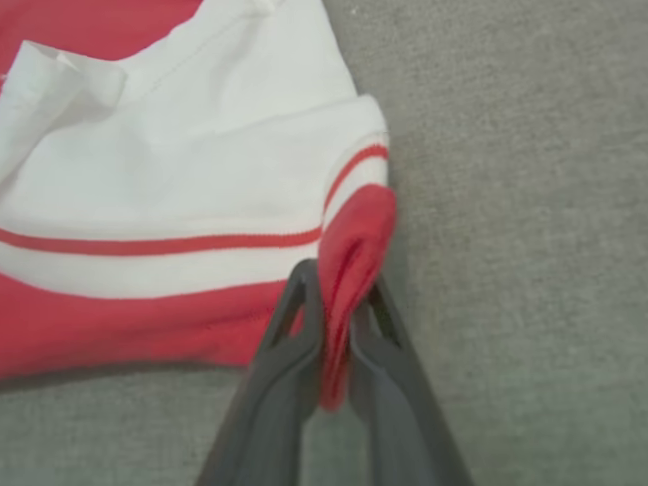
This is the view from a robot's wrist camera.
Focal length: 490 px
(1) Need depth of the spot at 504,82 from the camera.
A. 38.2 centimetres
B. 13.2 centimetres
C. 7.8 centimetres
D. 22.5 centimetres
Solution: B.
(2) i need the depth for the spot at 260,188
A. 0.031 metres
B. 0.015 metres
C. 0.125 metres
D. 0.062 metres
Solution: C.
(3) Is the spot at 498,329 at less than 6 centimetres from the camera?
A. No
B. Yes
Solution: A.
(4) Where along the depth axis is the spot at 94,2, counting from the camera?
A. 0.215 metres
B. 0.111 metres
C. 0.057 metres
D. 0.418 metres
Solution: A.
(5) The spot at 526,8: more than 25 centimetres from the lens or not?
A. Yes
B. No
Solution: B.
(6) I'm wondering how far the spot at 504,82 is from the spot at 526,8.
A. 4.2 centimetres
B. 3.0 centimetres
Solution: B.
